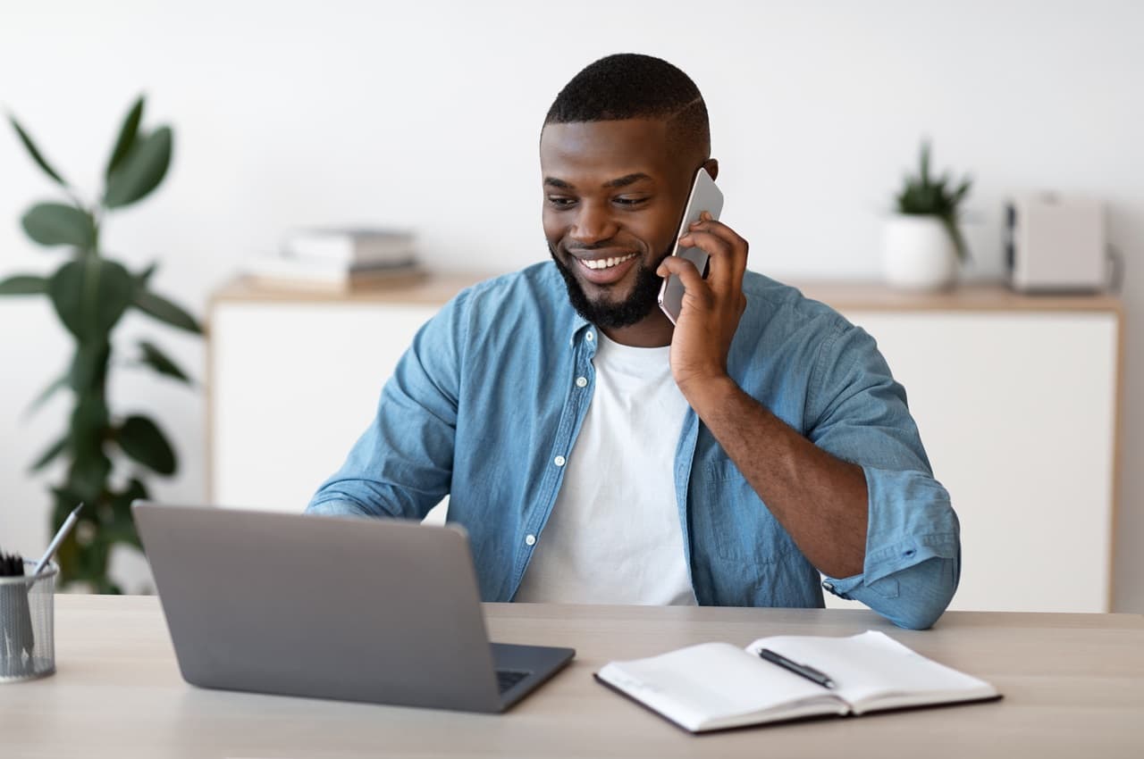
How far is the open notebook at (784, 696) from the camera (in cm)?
129.4
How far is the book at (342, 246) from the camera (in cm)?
319.9
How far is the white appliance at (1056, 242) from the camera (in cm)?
318.8
